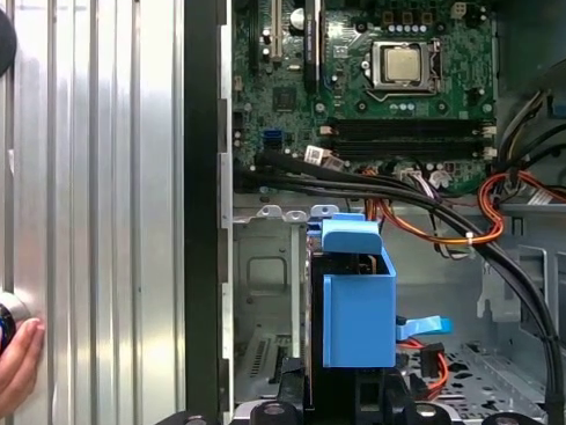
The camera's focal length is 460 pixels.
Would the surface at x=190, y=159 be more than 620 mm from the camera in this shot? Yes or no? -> no
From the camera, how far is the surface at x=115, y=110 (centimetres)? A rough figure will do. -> approximately 44 cm
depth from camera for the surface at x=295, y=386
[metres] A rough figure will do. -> approximately 0.13 m
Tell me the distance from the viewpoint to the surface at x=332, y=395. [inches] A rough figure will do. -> approximately 5 in
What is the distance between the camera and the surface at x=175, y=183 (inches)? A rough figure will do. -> approximately 17 in
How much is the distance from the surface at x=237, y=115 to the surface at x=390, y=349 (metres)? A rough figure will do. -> approximately 0.33 m
